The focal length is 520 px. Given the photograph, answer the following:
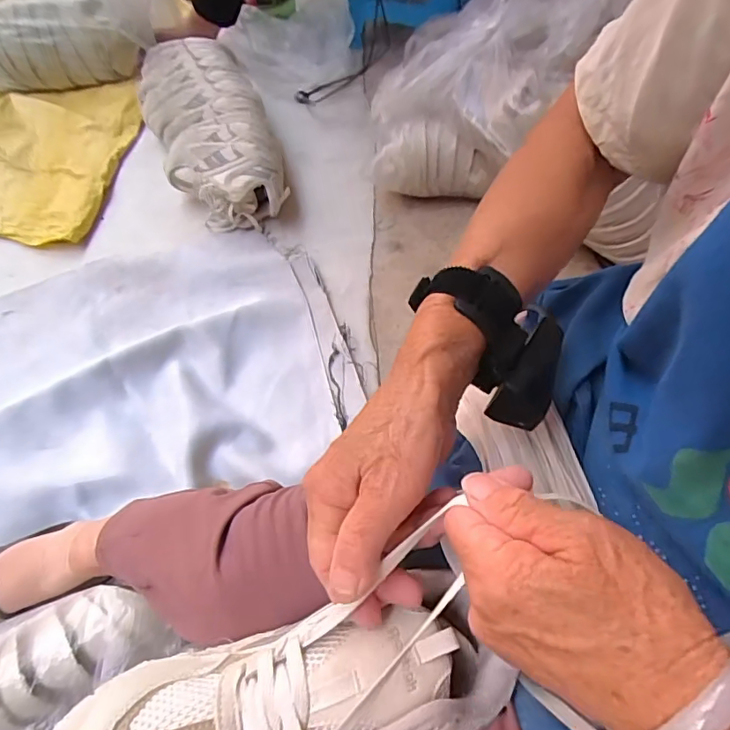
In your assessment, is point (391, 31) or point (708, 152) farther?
point (391, 31)

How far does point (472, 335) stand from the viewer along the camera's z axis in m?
0.276

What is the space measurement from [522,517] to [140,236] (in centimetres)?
102.0

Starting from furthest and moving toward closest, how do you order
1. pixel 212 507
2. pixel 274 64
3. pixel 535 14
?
pixel 274 64 > pixel 535 14 > pixel 212 507

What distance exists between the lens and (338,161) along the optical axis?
109.0 cm

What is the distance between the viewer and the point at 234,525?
361mm

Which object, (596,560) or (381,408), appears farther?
(381,408)

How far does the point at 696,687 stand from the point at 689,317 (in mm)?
144

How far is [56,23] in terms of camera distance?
115.2cm

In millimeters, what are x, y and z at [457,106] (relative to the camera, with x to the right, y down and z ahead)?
(151, -425, 848)

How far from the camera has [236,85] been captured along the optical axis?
1.011 m

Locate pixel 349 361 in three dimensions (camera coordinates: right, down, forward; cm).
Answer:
(-2.4, -0.6, 81.1)

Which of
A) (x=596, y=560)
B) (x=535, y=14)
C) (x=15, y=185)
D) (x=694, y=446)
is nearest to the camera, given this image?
(x=596, y=560)

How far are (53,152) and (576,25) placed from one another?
1017 millimetres

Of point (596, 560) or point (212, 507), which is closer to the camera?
point (596, 560)

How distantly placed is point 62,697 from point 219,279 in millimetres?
621

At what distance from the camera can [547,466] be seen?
12.49 inches

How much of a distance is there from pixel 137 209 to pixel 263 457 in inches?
24.64

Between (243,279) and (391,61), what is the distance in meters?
0.692

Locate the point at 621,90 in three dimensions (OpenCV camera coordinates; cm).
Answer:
(13.2, -14.2, 26.7)

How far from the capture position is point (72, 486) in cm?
68.5

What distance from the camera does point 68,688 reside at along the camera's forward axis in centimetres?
46.7

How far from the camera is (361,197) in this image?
1.047 meters
